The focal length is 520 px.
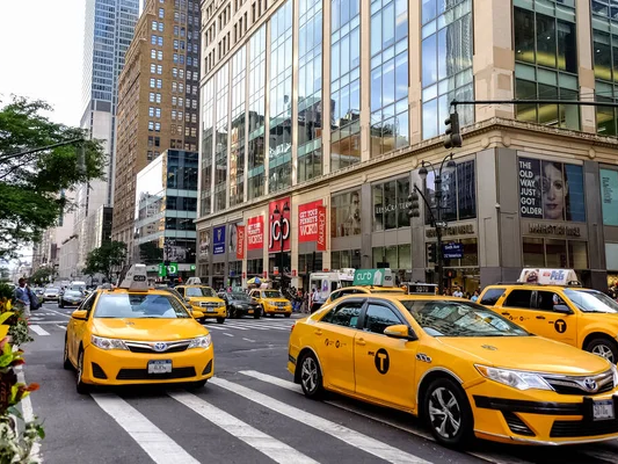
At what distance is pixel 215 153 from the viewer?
7060cm

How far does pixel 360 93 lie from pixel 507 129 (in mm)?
14610

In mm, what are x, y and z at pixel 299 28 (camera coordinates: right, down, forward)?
(-899, -19879, 51030)

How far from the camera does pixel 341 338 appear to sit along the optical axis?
7.08 m

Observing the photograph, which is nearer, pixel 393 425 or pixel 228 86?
pixel 393 425

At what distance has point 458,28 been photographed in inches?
1248

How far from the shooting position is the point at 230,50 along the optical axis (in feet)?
223

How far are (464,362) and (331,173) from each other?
127 feet

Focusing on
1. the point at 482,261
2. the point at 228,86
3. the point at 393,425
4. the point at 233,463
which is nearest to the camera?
the point at 233,463

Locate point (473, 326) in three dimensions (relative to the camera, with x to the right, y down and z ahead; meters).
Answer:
(1.95, 1.12, 6.14)

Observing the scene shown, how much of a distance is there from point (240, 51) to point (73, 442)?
64.9 meters

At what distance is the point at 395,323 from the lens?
6424mm

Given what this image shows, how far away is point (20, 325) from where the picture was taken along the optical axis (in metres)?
11.5

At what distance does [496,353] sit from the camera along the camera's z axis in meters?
5.19

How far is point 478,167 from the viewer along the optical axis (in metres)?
29.8

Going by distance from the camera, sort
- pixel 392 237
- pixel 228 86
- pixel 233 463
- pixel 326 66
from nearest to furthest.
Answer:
pixel 233 463 < pixel 392 237 < pixel 326 66 < pixel 228 86

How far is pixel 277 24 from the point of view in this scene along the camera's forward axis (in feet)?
183

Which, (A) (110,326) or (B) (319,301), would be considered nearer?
(A) (110,326)

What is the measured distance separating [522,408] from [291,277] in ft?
144

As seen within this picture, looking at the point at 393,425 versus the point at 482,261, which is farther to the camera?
the point at 482,261

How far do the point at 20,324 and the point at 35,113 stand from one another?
19874mm

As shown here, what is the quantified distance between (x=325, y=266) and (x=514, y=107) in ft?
64.9

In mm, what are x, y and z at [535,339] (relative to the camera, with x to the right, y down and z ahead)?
(2583, 1225, 5911)
